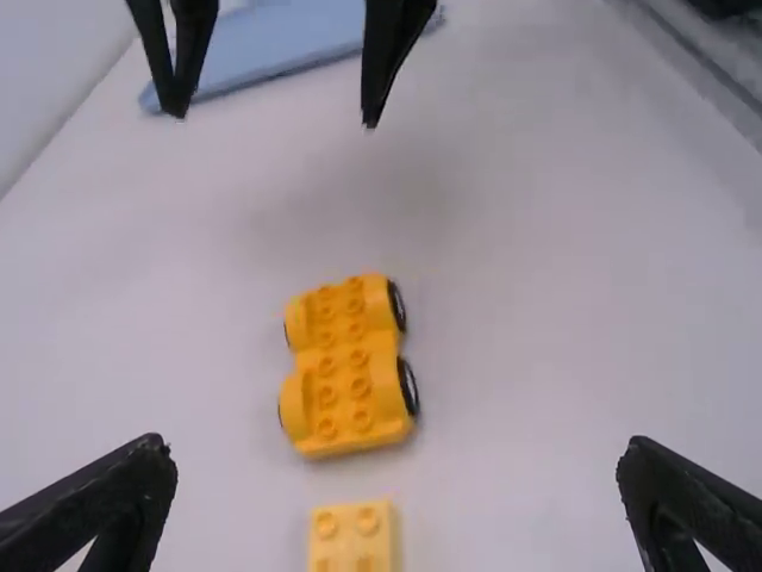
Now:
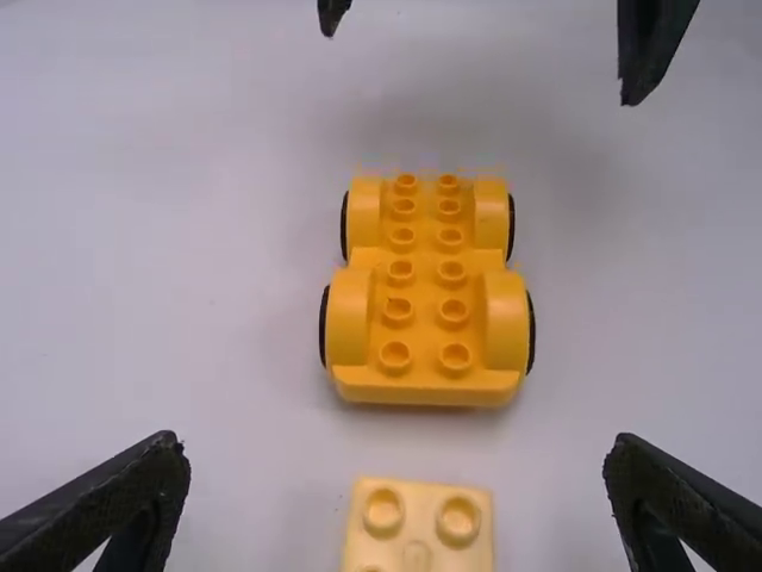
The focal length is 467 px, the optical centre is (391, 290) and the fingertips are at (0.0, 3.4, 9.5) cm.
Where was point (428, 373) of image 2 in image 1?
[348, 433]
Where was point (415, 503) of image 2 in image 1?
[342, 516]
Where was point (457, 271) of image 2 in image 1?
[359, 355]
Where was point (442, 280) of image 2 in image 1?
[351, 365]
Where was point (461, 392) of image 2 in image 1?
[370, 441]
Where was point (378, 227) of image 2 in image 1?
[307, 334]
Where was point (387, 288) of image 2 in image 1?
[320, 380]
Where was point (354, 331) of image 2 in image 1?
[298, 419]
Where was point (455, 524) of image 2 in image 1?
[366, 523]
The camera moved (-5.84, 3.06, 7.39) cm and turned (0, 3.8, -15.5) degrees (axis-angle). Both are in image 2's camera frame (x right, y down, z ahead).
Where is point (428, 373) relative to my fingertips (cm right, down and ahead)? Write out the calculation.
Same point in image 1: (348, 433)
Lens distortion: small
With the camera's turn undone = (348, 433) rotated by (0, -3.8, 15.5) degrees = (280, 414)
Disparity in x = 280 - 428 = -148 px
Pixels from centre = 280 - 391 = -111 px
Depth = (focal length * move right - pixels from centre * move ahead) / disparity = (467 * (-5.84) - (-111) * 7.39) / (-148) = (-2727.28 - (-820.29)) / (-148) = -1906.99 / (-148) = 12.9 cm
Right of the camera = (x - centre x) * depth / focal length = (428 - 391) * 12.9 / 467 = 1.0 cm
Down from the camera = (y - centre y) * depth / focal length = (373 - 290) * 12.9 / 467 = 2.3 cm
Offset = (right, down, depth) - fingertips = (1.0, 2.3, 12.9) - (0.0, 3.4, 9.5) = (1.0, -1.1, 3.4) cm
Would the fingertips close on that exact spot? no
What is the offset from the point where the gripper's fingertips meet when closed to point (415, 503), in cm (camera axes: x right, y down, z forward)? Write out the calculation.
Same point in image 1: (342, 516)
Lens distortion: small
With the camera's turn undone = (342, 516) rotated by (0, -3.8, 15.5) degrees = (251, 493)
Disparity in x = 251 - 415 = -164 px
Pixels from centre = 251 - 391 = -140 px
Depth = (focal length * move right - pixels from centre * move ahead) / disparity = (467 * (-5.84) - (-140) * 7.39) / (-164) = (-2727.28 - (-1034.6)) / (-164) = -1692.68 / (-164) = 10.3 cm
Right of the camera = (x - centre x) * depth / focal length = (415 - 391) * 10.3 / 467 = 0.5 cm
Down from the camera = (y - centre y) * depth / focal length = (503 - 290) * 10.3 / 467 = 4.7 cm
Offset = (right, down, depth) - fingertips = (0.5, 4.7, 10.3) - (0.0, 3.4, 9.5) = (0.5, 1.3, 0.8) cm
Would the fingertips close on that exact spot? maybe
